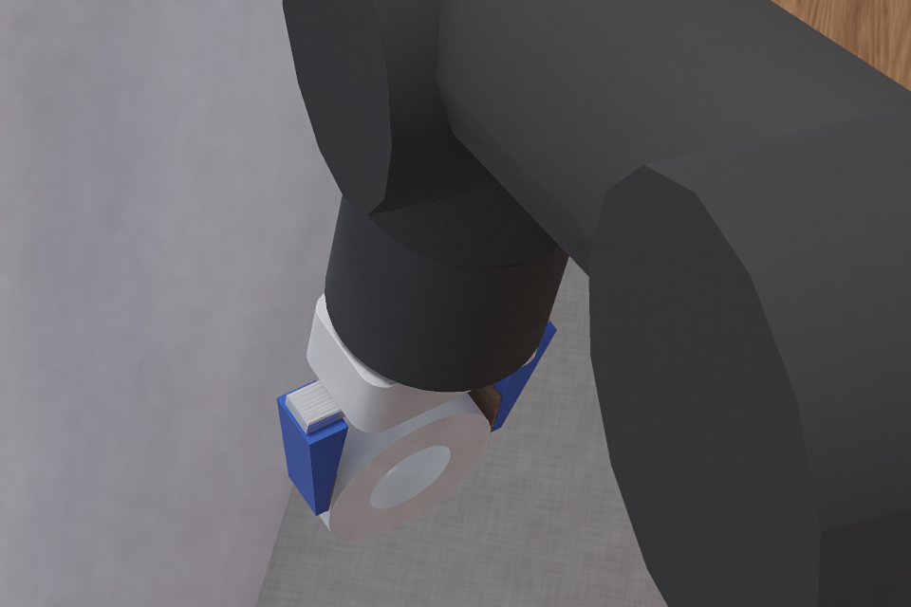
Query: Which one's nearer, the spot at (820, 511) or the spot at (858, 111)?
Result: The spot at (820, 511)
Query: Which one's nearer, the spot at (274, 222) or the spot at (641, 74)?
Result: The spot at (641, 74)
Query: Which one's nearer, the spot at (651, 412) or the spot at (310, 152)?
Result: The spot at (651, 412)
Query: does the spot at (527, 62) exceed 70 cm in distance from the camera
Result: No
